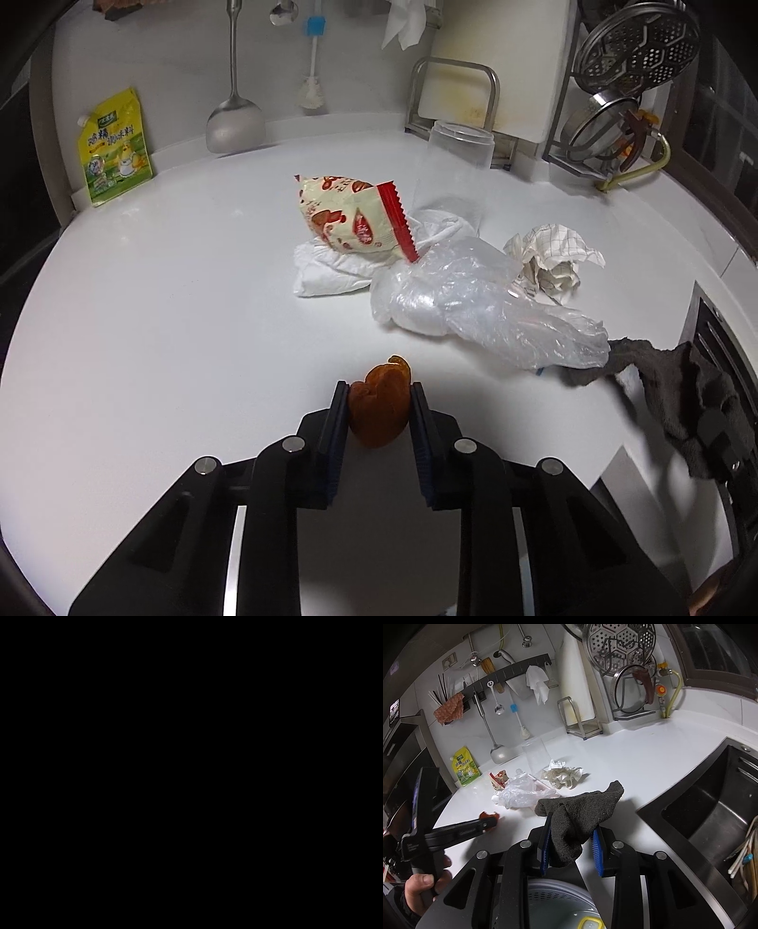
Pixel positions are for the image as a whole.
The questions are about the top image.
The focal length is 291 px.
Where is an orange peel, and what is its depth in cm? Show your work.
Position in the image: (379, 407)
Opposite edges: (347, 402), (410, 402)
Apparent size = 410 - 347 = 63 px
True size ≈ 2.4 cm
Distance from the camera = focal length × true size / apparent size = 291 × 2.4 / 63 = 11.1 cm
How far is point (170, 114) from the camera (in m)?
0.285
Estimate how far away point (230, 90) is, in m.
0.308
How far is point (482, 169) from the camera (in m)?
0.194
